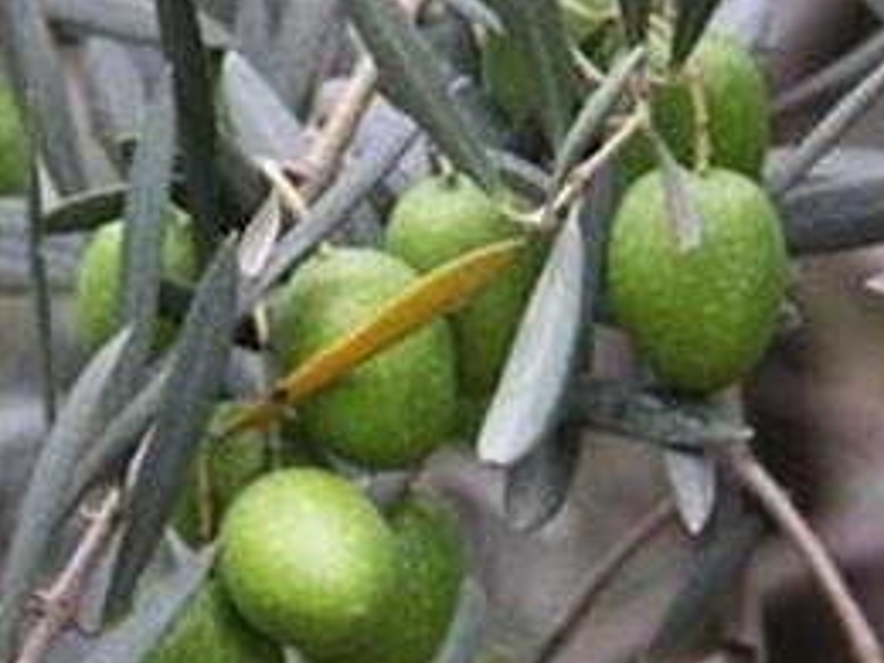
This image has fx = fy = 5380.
the unripe olive located at (698, 280) camera distance: 59.6 centimeters
deeper of the spot at pixel (273, 246) and the spot at pixel (120, 28): the spot at pixel (120, 28)
depth at the spot at pixel (668, 297): 59.7 centimeters
depth reading for the spot at pixel (637, 137): 60.5 centimeters
spatial distance the unripe olive located at (698, 280) to the spot at pixel (273, 246): 4.8 centimeters
